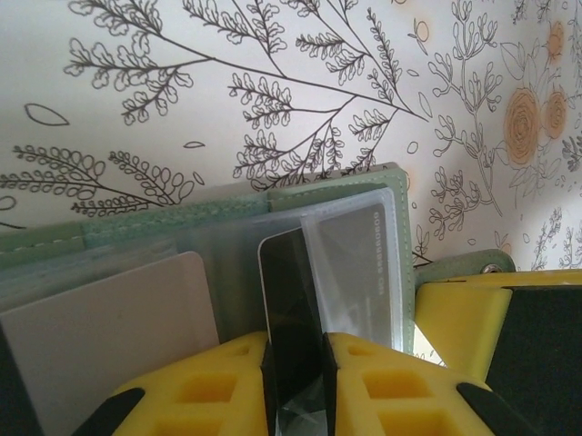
[request] Where along the depth axis is the sage-green card holder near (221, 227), counting from the camera? Round it.
[reply] about 9cm
[request] In the gripper's frame of reference, is the sage-green card holder up or down from the jaws' axis, and how much? Round it.
[reply] 3cm up
[request] how far are the fingertips from the beige card near (82, 341)? Round it.
[reply] about 5cm
[request] In order to align with the sage-green card holder, should the arm translate left or right?
[reply] left
